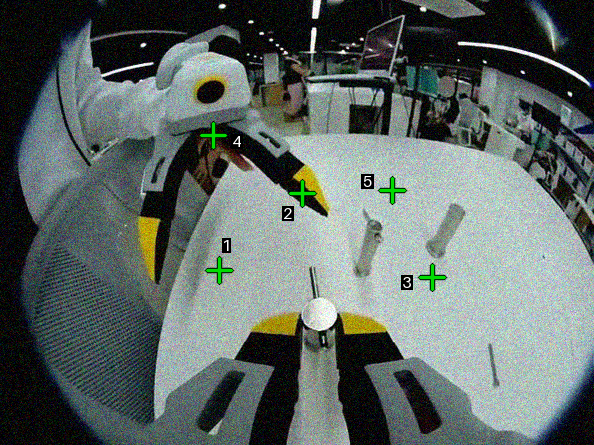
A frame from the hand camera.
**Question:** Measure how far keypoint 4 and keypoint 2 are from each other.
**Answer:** About 11.3 cm.

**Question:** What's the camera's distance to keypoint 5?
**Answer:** Looks like 29.1 cm.

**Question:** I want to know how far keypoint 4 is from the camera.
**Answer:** 16.8 cm or so.

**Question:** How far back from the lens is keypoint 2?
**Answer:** About 17.4 cm from the camera.

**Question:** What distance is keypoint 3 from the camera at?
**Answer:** Its depth is about 17.5 cm.

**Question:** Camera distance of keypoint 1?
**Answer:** Depth: 19.4 cm.

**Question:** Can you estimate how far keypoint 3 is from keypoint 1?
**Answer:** That's roughly 23.0 cm.

